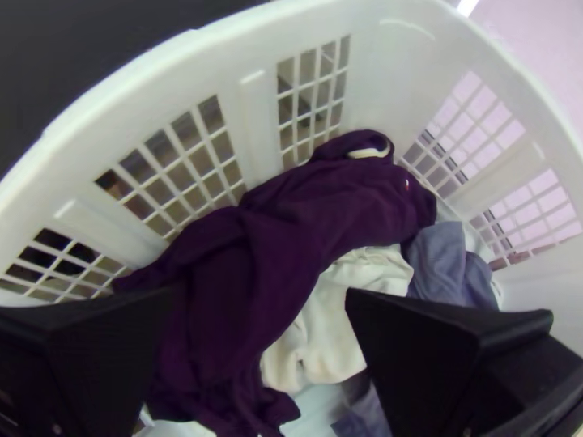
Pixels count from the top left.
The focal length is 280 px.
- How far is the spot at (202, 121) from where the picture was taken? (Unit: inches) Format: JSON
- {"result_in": 6.9}
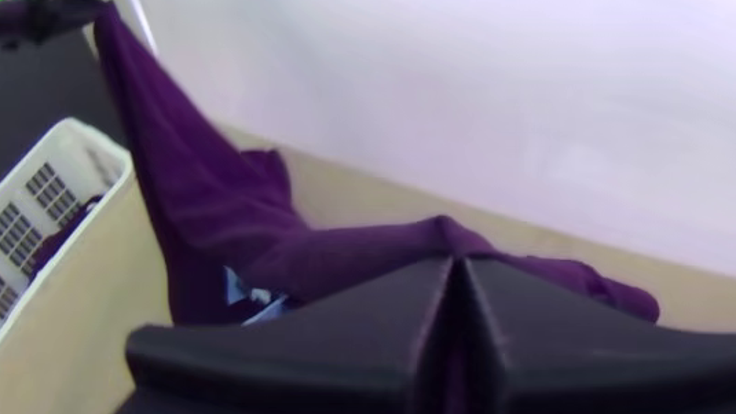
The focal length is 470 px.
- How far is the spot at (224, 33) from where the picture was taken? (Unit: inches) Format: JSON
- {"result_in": 30.2}
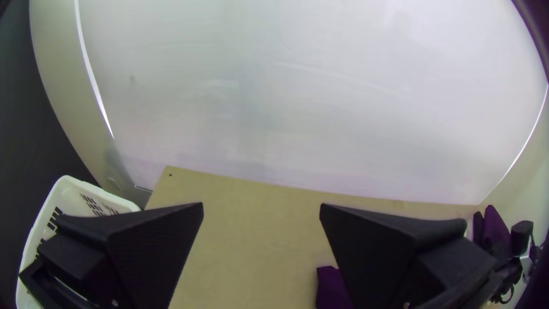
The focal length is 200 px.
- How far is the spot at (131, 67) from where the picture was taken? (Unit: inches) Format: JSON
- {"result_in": 15.9}
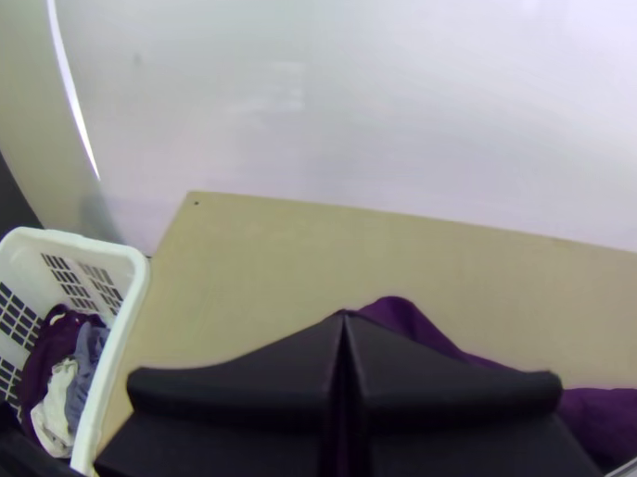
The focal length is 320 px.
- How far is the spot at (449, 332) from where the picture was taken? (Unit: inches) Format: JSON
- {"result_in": 12.5}
